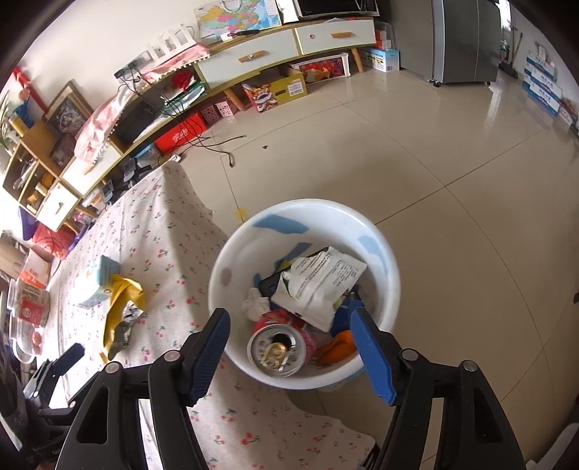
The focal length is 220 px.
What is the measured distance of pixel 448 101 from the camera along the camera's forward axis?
0.708 metres

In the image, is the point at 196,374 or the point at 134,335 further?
the point at 134,335

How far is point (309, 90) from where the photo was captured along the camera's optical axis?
93.1 centimetres

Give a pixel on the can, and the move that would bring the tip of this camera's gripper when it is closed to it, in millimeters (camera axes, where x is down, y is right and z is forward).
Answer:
(277,351), offset (43, -13, 43)

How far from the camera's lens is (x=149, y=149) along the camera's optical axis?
0.902 metres

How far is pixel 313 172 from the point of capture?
0.662 m

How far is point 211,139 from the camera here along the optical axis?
0.920 m

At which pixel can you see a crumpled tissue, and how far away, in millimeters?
(255, 306), 260 millimeters

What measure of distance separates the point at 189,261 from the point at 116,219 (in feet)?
0.709

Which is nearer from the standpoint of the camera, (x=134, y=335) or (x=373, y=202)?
(x=134, y=335)

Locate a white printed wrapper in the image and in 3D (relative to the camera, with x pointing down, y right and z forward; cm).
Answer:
(322,282), at (3.0, 3.4, 23.9)

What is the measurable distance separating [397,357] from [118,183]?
1323mm

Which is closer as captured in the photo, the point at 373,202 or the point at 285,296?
the point at 285,296

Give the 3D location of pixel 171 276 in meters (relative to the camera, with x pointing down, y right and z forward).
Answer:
(0.025, -0.138, 0.232)

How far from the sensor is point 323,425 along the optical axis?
0.256 meters

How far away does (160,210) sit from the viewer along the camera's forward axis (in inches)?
11.48

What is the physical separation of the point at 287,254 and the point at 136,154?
111.7 cm

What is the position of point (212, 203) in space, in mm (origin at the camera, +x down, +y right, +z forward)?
(-175, -266, 714)

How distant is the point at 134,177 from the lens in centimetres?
86.5

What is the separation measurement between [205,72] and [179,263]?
3.181ft

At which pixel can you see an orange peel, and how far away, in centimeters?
(337, 349), 21.8 centimeters
